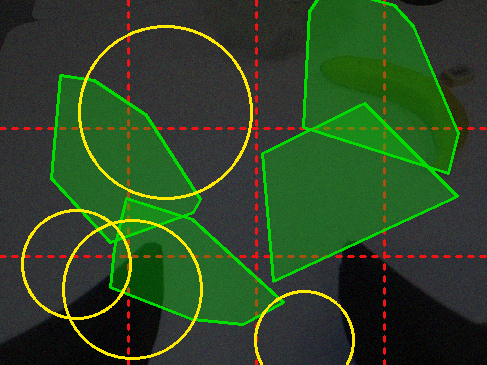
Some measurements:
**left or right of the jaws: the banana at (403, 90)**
Right.

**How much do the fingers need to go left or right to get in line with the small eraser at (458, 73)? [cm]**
25.4 centimetres to the right.

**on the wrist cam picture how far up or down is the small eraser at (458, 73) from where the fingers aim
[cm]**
1.8 centimetres up.

